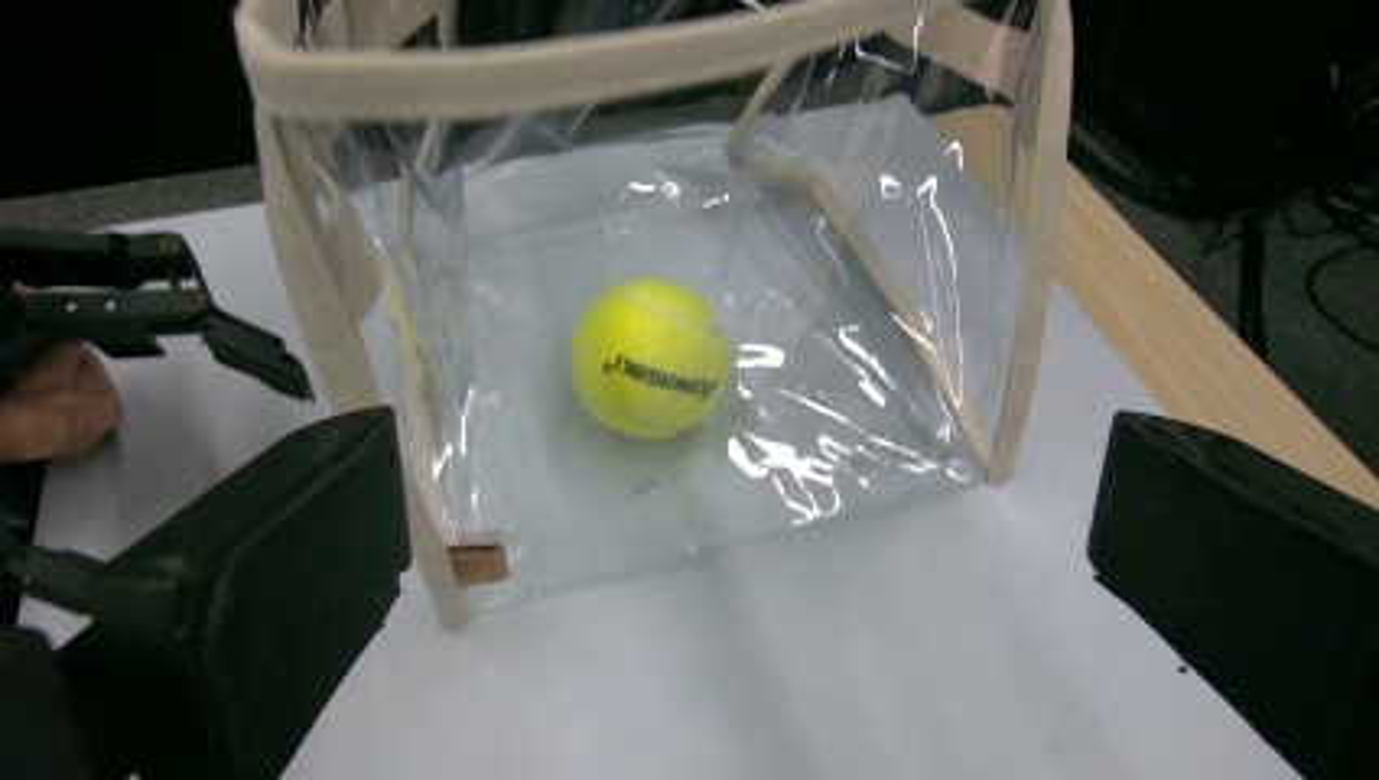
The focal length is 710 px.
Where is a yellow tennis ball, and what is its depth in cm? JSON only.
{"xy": [645, 362], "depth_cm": 27.4}
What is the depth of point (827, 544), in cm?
29.7
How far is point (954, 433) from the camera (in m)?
0.33
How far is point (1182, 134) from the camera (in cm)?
137.3
